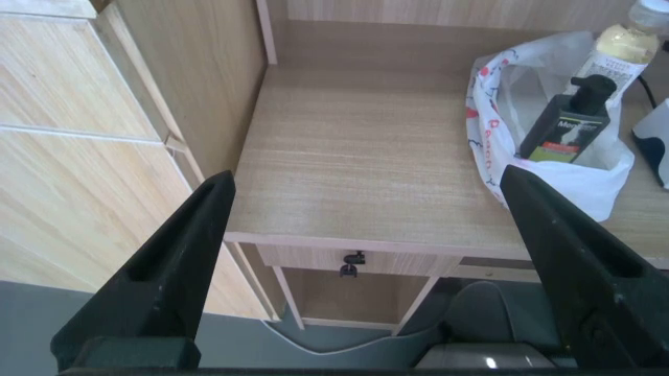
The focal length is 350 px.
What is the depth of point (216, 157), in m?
0.455
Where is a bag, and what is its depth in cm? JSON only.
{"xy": [518, 77], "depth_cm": 55.9}
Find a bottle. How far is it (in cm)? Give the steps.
Position in the image: (572, 120)
Endpoints: (549, 102), (591, 141)
Span in the image = sqrt((591 - 549)**2 + (141 - 102)**2) = 57 px
True span ~ 7.0 cm
Distance = focal length * true span / span in the image = 350 * 7.0 / 57 = 43.0 cm
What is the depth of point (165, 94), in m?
0.327
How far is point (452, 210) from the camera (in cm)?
43.4
